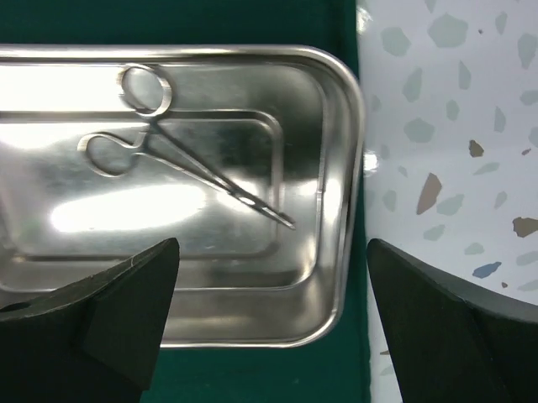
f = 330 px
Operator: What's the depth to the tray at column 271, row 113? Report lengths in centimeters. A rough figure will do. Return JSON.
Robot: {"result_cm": 18}
